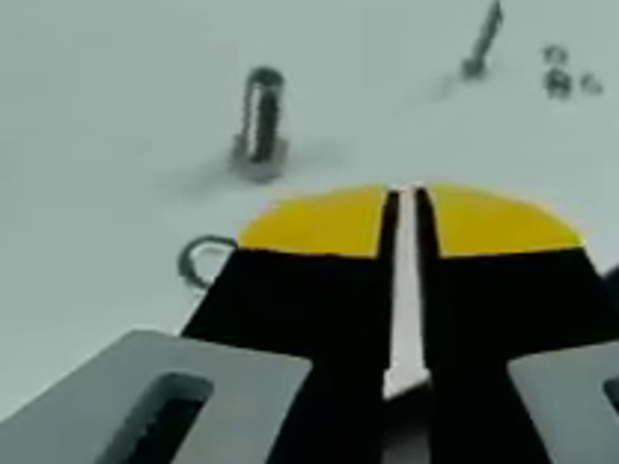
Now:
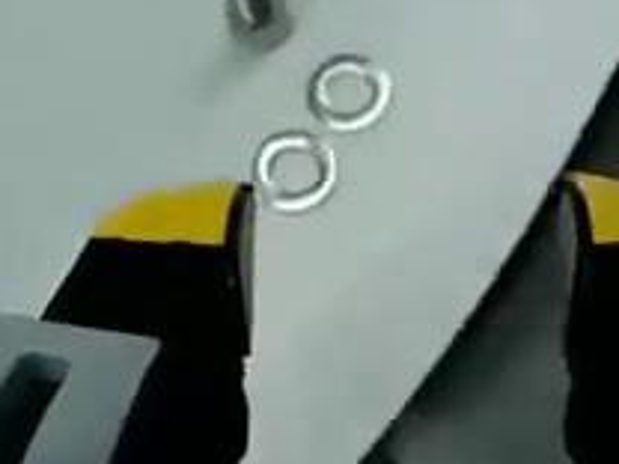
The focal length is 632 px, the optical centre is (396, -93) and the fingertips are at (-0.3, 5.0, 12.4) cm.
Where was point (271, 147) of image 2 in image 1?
[205, 245]
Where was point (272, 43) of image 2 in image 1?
[259, 178]
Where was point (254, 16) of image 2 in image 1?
[257, 149]
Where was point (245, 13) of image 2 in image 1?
[251, 143]
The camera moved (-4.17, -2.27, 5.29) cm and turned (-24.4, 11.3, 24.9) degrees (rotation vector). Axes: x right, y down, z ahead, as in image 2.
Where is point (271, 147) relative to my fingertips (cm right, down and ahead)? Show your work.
In image 1: (205, 245)
Lens distortion: too large to triangulate
Depth by eye ≈ 25.8 cm
Right of the camera ≈ -5.4 cm
Down from the camera ≈ 10.5 cm
Offset = (right, down, depth) − fingertips = (-5.4, 10.5, 25.8) − (-0.3, 5.0, 12.4) = (-5.1, 5.5, 13.4) cm
Is that point where the fingertips would close? no
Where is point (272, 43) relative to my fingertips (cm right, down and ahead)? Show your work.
In image 1: (259, 178)
Lens distortion: too large to triangulate
Depth by eye ≈ 29.0 cm
Right of the camera ≈ -5.9 cm
Down from the camera ≈ 6.4 cm
Offset = (right, down, depth) − fingertips = (-5.9, 6.4, 29.0) − (-0.3, 5.0, 12.4) = (-5.6, 1.4, 16.6) cm
Is that point where the fingertips would close? no
